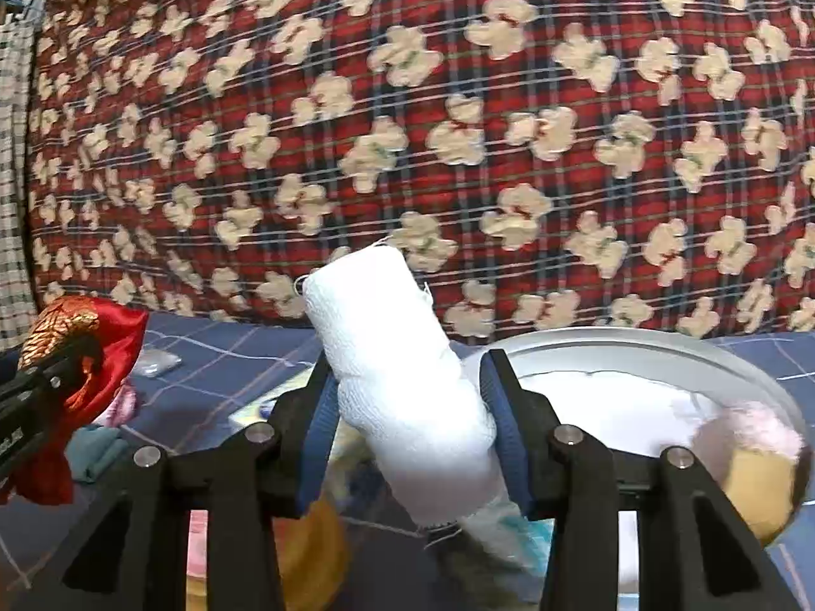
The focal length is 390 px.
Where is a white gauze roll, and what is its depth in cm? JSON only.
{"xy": [425, 423], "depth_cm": 9.1}
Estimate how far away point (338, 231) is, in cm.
45.3
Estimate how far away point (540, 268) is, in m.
0.423
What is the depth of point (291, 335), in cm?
48.8
